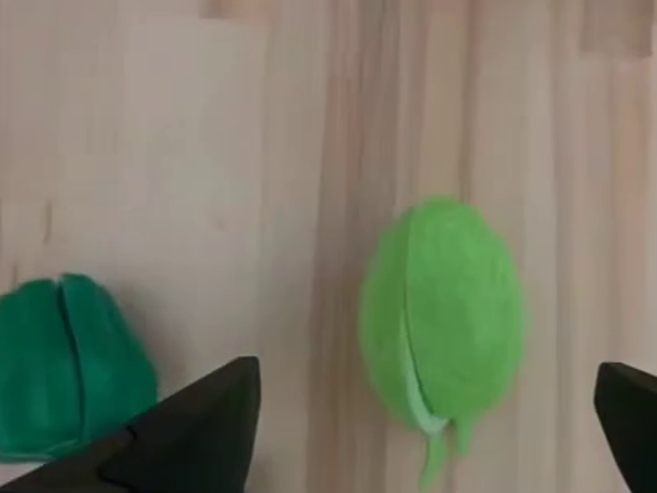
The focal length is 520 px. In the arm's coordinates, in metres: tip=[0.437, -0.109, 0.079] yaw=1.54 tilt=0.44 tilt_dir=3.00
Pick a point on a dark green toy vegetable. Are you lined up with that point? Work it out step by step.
Dark green toy vegetable: at (65, 377)
Going straight down, the gripper lands at: (406, 371)
Offset right in the image: about -0.091 m
Offset up in the image: about -0.002 m
Image right, in the arm's axes = (cos(yaw), sin(yaw)) = (cos(1.54), sin(1.54)) = (0.031, 1.000)
Image up, in the arm's axes = (-sin(yaw), cos(yaw)) = (-1.000, 0.031)
Move = offset right * image right + offset up * image up = -0.091 * (0.031, 1.000) + (-0.002) * (-1.000, 0.031) = (-0.001, -0.091) m
Target = tip + move = (0.437, -0.109) + (-0.001, -0.091) = (0.436, -0.200) m
Distance to move = sqrt((-0.001)^2 + (-0.091)^2) = 0.091 m
Lined up (within 0.02 m)? 0.091 >= 0.02, so no
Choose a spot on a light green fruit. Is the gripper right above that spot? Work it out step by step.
Light green fruit: at (440, 324)
Going straight down, the gripper lands at: (406, 371)
Offset right in the image: about 0.009 m
Offset up in the image: about 0.012 m
Image right, in the arm's axes = (cos(yaw), sin(yaw)) = (cos(1.54), sin(1.54)) = (0.031, 1.000)
Image up, in the arm's axes = (-sin(yaw), cos(yaw)) = (-1.000, 0.031)
Move = offset right * image right + offset up * image up = 0.009 * (0.031, 1.000) + 0.012 * (-1.000, 0.031) = (-0.012, 0.009) m
Target = tip + move = (0.437, -0.109) + (-0.012, 0.009) = (0.425, -0.100) m
Distance to move = sqrt((-0.012)^2 + 0.009^2) = 0.015 m
Lined up (within 0.02 m)? 0.015 < 0.02, so yes
